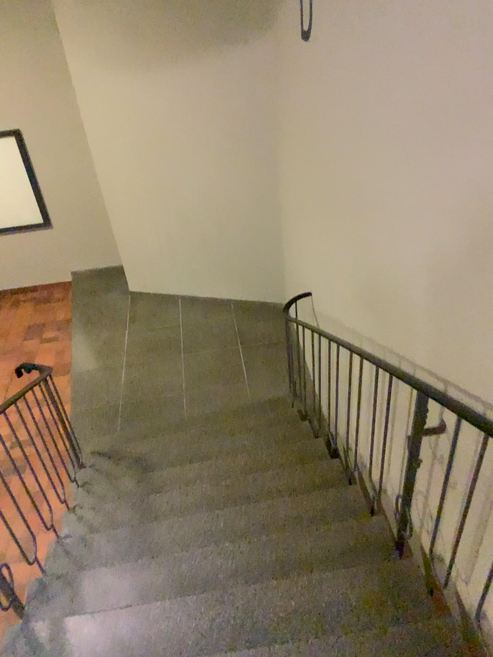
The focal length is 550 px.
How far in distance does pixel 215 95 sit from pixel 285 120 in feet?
3.61

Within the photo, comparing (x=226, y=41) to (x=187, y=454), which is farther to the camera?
(x=226, y=41)

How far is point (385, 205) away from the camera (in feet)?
7.36

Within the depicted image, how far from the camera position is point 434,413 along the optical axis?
2.02m

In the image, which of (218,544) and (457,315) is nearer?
(457,315)

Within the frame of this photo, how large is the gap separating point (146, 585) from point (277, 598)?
557 millimetres

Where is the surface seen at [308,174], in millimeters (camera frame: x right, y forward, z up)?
(419, 3637, 981)

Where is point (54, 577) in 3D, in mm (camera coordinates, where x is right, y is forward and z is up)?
(-846, 2408, -1131)

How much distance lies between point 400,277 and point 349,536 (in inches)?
46.9

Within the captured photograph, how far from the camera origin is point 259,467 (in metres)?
3.34

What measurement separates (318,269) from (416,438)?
6.05 ft

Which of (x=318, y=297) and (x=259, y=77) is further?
(x=259, y=77)

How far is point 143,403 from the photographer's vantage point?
4926 millimetres

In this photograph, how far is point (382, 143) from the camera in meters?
2.16

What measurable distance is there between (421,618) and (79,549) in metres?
1.61

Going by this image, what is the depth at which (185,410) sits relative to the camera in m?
4.64

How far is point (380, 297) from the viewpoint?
250 cm

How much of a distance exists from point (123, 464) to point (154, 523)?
989 millimetres

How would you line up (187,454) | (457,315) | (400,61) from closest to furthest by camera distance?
1. (457,315)
2. (400,61)
3. (187,454)

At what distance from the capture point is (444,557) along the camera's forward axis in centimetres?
208

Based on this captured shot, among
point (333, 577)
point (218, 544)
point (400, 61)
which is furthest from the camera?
point (218, 544)

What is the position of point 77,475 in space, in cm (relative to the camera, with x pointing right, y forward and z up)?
(-113, 365, -103)

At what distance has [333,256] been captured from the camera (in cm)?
328
